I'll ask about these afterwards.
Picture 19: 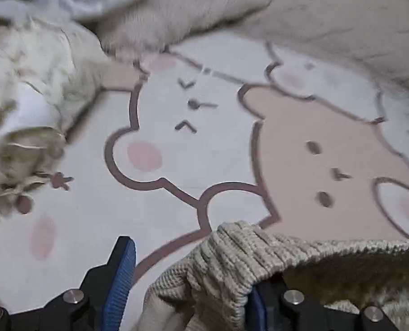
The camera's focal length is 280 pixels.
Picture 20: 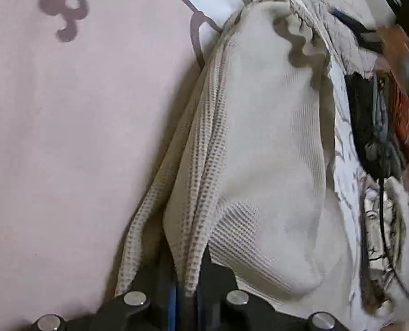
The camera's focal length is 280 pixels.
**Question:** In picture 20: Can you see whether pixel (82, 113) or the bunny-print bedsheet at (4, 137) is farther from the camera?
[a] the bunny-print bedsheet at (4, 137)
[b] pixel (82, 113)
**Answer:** [b] pixel (82, 113)

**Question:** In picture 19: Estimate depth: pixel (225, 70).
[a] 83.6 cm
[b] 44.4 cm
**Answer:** [b] 44.4 cm

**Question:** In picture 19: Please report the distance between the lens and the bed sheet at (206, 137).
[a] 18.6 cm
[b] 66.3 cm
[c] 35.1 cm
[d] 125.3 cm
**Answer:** [c] 35.1 cm

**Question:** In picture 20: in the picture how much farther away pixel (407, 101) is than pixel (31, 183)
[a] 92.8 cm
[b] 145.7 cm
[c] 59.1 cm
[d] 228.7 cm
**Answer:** [c] 59.1 cm

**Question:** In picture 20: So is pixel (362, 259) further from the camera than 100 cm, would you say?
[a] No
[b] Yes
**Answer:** [a] No

